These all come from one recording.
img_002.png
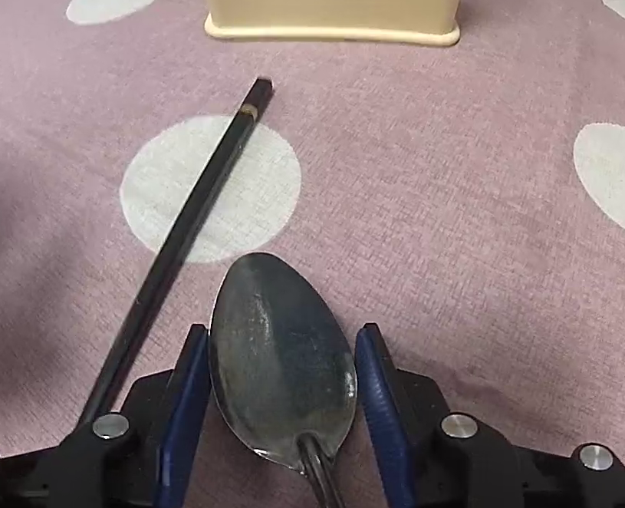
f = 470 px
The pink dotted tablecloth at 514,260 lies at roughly 15 cm from the camera.
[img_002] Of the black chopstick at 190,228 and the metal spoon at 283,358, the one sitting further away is the black chopstick.
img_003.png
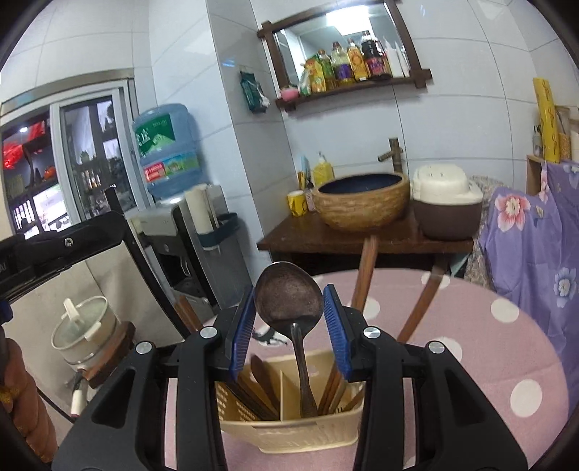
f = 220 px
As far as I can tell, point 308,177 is 108 cm from the camera.
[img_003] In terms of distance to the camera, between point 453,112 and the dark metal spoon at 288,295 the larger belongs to point 453,112.
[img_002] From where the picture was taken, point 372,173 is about 17 cm away.
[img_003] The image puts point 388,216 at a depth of 68 cm.
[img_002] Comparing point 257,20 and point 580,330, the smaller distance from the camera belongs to point 580,330.
